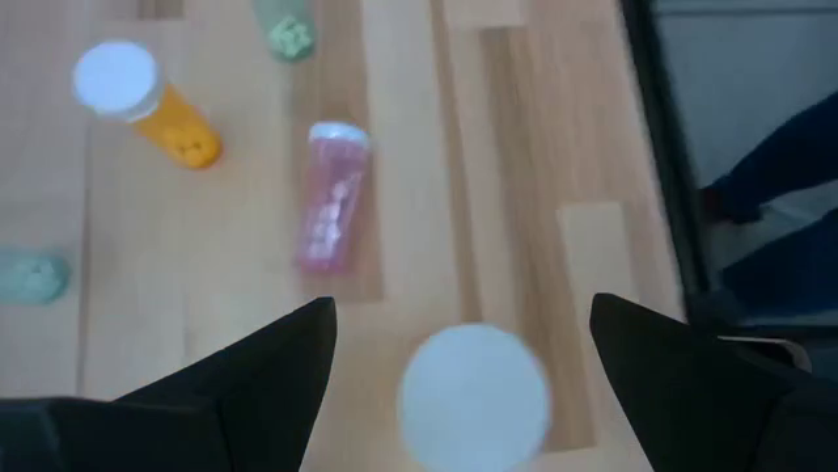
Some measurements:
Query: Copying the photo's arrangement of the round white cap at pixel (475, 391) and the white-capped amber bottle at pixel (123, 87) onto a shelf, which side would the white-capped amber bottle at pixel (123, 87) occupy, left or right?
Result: left
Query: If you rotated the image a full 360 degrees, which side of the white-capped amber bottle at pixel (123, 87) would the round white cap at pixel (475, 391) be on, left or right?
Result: right
